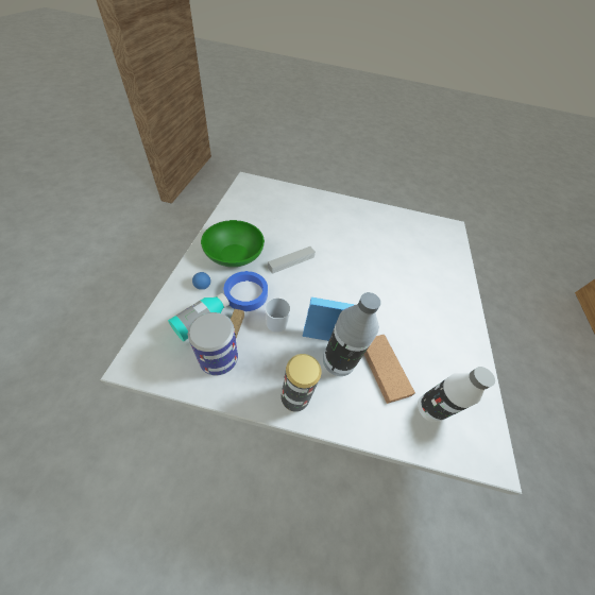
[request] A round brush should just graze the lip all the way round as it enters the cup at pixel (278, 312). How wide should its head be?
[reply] 4.9 centimeters
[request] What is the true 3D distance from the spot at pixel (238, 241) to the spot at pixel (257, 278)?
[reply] 14.5 centimeters
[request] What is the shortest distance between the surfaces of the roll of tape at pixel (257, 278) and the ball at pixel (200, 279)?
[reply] 3.3 centimeters
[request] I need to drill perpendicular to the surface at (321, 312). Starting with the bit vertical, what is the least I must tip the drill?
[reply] 90°
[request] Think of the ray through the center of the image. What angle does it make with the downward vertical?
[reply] 37°
